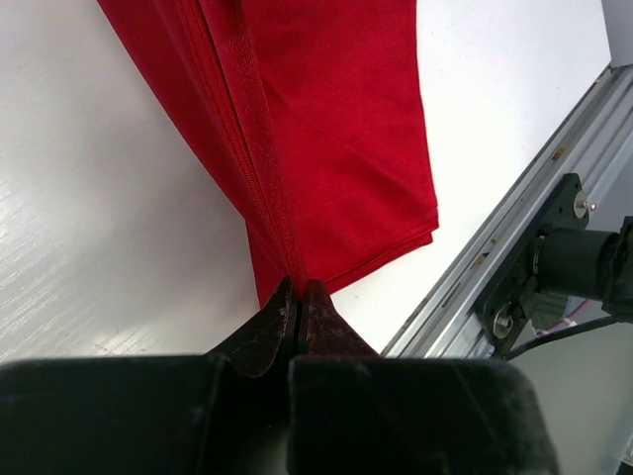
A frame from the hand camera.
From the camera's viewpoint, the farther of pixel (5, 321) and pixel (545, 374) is pixel (545, 374).
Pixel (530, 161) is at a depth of 366 mm.
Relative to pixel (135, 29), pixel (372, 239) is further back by 98 mm.
